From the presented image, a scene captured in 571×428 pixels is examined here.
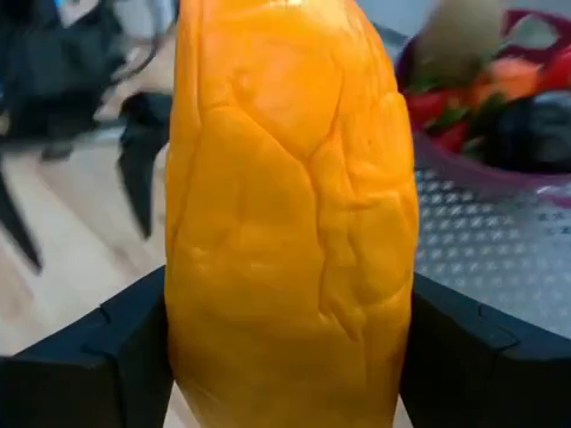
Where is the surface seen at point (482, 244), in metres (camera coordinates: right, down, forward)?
(0.207, 0.032, 0.432)

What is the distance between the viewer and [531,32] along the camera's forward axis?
267mm

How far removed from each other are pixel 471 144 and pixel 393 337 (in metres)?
0.240

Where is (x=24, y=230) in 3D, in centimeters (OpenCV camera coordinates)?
(-16.1, 1.0, 22.5)

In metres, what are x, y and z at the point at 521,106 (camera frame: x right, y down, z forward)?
(0.141, -0.065, 0.245)

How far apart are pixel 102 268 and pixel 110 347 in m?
0.435

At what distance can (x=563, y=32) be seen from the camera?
29.0cm

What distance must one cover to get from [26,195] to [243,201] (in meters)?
0.561

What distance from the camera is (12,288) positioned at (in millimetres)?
441

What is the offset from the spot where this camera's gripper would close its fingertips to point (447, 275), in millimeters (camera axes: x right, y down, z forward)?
(166, 45, 308)

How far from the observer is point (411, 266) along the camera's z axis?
78 millimetres

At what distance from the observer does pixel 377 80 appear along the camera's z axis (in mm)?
74

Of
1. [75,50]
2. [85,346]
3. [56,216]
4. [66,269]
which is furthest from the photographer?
[56,216]

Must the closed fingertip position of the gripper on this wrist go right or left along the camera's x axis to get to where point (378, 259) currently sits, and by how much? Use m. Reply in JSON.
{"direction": "right", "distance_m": 0.017}

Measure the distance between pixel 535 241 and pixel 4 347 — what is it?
1.927 ft

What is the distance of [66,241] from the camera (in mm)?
466

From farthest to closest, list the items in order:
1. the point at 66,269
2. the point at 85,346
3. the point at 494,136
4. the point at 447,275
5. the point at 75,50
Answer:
the point at 66,269 → the point at 447,275 → the point at 494,136 → the point at 75,50 → the point at 85,346

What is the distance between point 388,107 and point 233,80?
0.096 feet

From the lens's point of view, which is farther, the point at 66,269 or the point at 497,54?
the point at 66,269

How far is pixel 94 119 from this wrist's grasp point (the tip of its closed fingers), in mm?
218

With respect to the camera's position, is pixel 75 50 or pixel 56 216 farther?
pixel 56 216

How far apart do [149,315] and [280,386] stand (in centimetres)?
2.9

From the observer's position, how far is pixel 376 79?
7.4 centimetres

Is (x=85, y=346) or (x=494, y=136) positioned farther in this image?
(x=494, y=136)

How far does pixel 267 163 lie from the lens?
6.9 centimetres

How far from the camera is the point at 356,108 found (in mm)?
72

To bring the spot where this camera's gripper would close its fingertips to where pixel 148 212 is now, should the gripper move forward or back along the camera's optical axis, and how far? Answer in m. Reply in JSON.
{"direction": "forward", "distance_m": 0.170}
